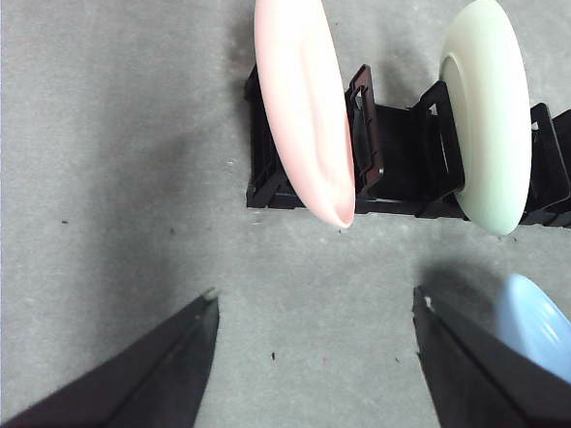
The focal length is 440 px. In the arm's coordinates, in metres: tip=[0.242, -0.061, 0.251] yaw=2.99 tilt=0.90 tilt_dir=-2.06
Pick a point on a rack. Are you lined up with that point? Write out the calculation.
Rack: at (407, 167)
Going straight down, the gripper lands at: (196, 376)
Error right in the picture: about 0.181 m
Error up in the picture: about 0.198 m
Picture right, in the arm's axes = (cos(yaw), sin(yaw)) = (cos(2.99), sin(2.99)) = (-0.989, 0.151)
Picture up, in the arm's axes = (-sin(yaw), cos(yaw)) = (-0.151, -0.989)
Move = error right * picture right + error up * picture up = 0.181 * (-0.989, 0.151) + 0.198 * (-0.151, -0.989) = (-0.209, -0.168) m
Target = tip + move = (0.242, -0.061) + (-0.209, -0.168) = (0.033, -0.229) m
Distance to move = sqrt((-0.209)^2 + (-0.168)^2) = 0.268 m
Lined up (within 0.02 m)? 0.268 >= 0.02, so no
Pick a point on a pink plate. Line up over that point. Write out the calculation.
Pink plate: at (301, 89)
Going straight down, the gripper lands at: (196, 376)
Error right in the picture: about 0.017 m
Error up in the picture: about 0.134 m
Picture right, in the arm's axes = (cos(yaw), sin(yaw)) = (cos(2.99), sin(2.99)) = (-0.989, 0.151)
Picture up, in the arm's axes = (-sin(yaw), cos(yaw)) = (-0.151, -0.989)
Move = error right * picture right + error up * picture up = 0.017 * (-0.989, 0.151) + 0.134 * (-0.151, -0.989) = (-0.037, -0.130) m
Target = tip + move = (0.242, -0.061) + (-0.037, -0.130) = (0.205, -0.191) m
Distance to move = sqrt((-0.037)^2 + (-0.130)^2) = 0.135 m
Lined up to begin with (within 0.02 m)? 0.135 >= 0.02, so no
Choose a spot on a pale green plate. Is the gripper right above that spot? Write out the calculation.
Pale green plate: at (489, 109)
Going straight down, the gripper lands at: (196, 376)
Error right in the picture: about 0.155 m
Error up in the picture: about 0.160 m
Picture right, in the arm's axes = (cos(yaw), sin(yaw)) = (cos(2.99), sin(2.99)) = (-0.989, 0.151)
Picture up, in the arm's axes = (-sin(yaw), cos(yaw)) = (-0.151, -0.989)
Move = error right * picture right + error up * picture up = 0.155 * (-0.989, 0.151) + 0.160 * (-0.151, -0.989) = (-0.177, -0.135) m
Target = tip + move = (0.242, -0.061) + (-0.177, -0.135) = (0.065, -0.196) m
Distance to move = sqrt((-0.177)^2 + (-0.135)^2) = 0.223 m
Lined up (within 0.02 m)? 0.223 >= 0.02, so no
